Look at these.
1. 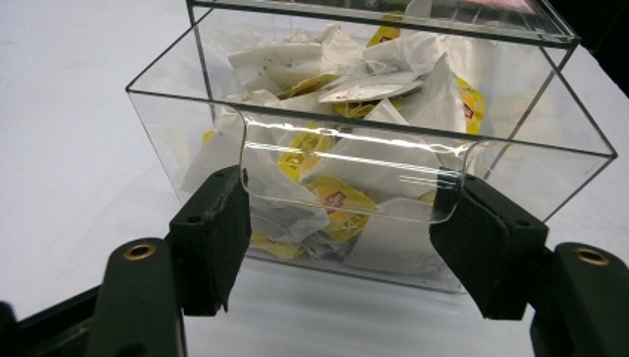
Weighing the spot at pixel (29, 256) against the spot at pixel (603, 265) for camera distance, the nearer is the spot at pixel (603, 265).
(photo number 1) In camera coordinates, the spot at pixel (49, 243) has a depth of 182 mm.
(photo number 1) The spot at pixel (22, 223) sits 191 mm from the camera.
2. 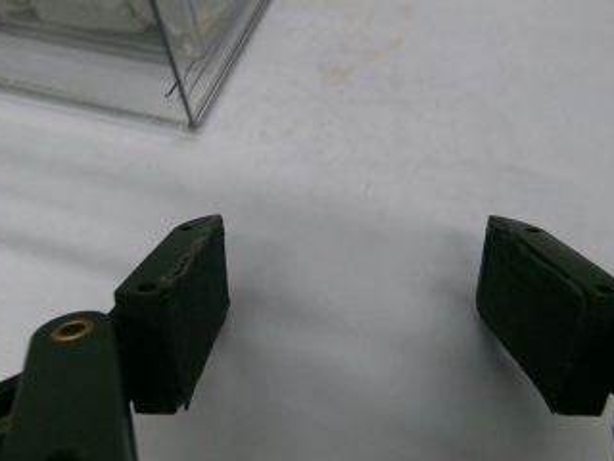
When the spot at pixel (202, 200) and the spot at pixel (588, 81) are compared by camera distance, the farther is the spot at pixel (588, 81).
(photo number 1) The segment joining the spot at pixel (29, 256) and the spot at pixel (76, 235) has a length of 23 mm.
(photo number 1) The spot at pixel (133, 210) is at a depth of 197 mm.
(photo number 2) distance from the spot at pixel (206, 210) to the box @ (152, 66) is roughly 66 mm
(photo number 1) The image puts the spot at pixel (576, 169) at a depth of 83 mm.
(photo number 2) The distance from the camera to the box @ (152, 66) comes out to 153 mm.
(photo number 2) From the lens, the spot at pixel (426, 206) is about 125 mm away.
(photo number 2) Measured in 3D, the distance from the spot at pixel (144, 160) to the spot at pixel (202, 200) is 25 mm.
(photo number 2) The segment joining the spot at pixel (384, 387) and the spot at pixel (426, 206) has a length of 54 mm.
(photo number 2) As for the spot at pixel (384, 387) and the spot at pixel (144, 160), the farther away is the spot at pixel (144, 160).
